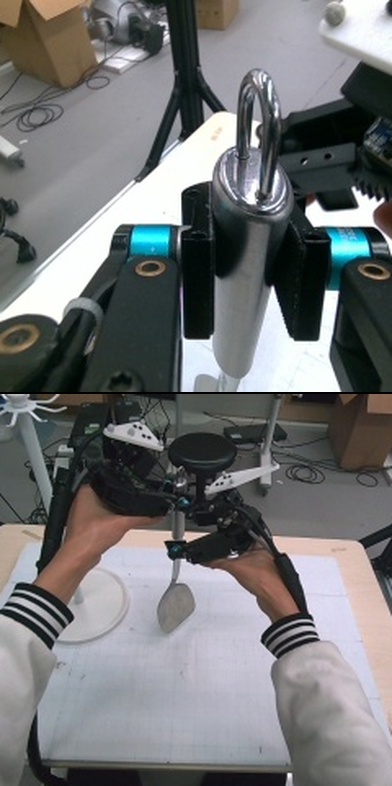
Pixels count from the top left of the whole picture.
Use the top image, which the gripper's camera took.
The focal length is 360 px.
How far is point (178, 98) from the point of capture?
1475mm

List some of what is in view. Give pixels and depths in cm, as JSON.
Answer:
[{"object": "round steel handle", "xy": [244, 262], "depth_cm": 8.8}]

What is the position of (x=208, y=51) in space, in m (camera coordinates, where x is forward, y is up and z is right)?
(2.290, 0.936, 0.080)

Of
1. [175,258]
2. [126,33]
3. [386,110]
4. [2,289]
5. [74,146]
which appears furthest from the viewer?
[126,33]

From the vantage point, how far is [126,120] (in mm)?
1855

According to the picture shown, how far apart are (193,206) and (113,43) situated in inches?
100.49

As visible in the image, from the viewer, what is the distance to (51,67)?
2.049m

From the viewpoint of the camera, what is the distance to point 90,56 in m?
2.171

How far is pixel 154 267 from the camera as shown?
0.072 m

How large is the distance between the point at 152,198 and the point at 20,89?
2.002m

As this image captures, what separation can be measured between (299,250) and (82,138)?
5.984ft

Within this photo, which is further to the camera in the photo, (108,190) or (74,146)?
(74,146)

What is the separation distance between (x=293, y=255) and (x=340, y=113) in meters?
0.092

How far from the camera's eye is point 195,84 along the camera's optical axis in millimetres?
1441

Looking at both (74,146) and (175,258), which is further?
(74,146)

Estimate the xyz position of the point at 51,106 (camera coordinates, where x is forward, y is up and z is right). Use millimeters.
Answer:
(2006, 500, -810)

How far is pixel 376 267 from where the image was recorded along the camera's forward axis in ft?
0.226

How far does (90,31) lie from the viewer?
2275 mm
